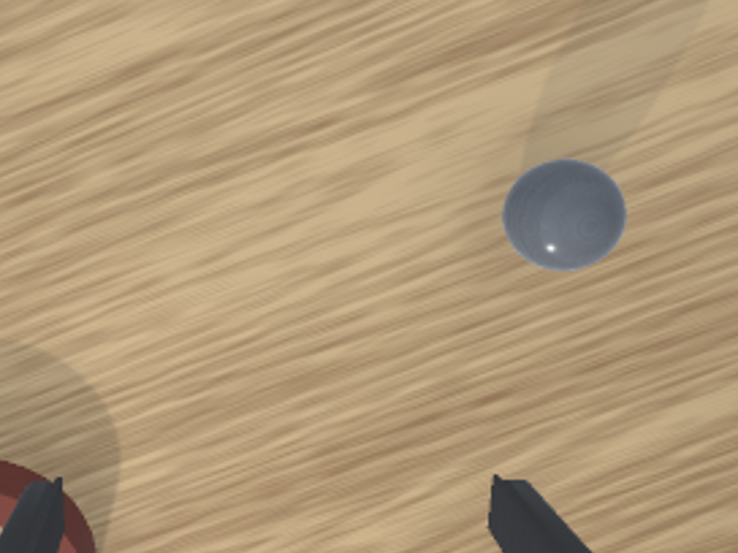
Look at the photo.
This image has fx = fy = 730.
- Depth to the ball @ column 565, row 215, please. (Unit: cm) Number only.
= 28.0
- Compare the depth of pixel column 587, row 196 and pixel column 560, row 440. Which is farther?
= pixel column 560, row 440
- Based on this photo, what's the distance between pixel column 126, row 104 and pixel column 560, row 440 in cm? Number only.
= 24.1
